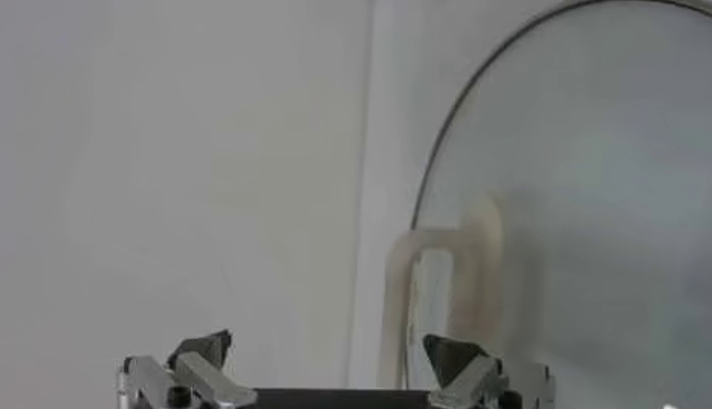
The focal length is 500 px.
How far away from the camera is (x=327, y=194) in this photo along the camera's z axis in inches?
20.33

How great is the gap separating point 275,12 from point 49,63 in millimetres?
219

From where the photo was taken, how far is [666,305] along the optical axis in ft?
0.579

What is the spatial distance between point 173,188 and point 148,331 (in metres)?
0.144

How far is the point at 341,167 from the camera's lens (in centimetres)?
51.8

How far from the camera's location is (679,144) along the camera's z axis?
0.175 m

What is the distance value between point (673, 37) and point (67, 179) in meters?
0.468

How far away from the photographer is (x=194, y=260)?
1.592 feet

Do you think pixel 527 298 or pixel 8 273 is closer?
pixel 527 298

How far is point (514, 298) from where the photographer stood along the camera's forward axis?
25.1 centimetres

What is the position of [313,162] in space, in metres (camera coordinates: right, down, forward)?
(-0.044, -0.042, 0.512)

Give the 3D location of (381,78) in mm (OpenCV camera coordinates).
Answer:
(22, -117, 474)

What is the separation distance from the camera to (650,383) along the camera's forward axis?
181 mm

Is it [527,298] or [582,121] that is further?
[527,298]

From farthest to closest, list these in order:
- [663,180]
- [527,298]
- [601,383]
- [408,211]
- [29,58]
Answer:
1. [29,58]
2. [408,211]
3. [527,298]
4. [601,383]
5. [663,180]

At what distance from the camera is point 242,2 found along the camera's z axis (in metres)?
0.489

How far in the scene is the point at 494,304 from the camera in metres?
0.232

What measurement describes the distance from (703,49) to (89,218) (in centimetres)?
47.0

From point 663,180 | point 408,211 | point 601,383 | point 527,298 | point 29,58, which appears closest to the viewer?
point 663,180

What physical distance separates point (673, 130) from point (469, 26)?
0.537 feet

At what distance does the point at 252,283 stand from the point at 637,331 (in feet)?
1.236

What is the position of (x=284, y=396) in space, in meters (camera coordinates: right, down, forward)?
(-0.023, 0.063, 0.161)

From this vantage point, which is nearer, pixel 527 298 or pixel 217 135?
pixel 527 298
